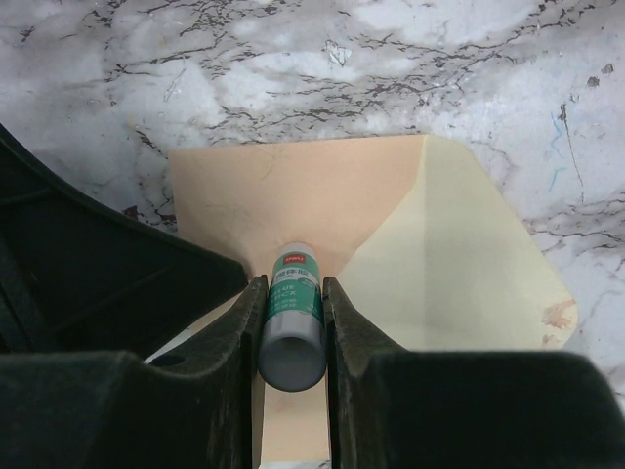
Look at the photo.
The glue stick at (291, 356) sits ten centimetres from the camera.
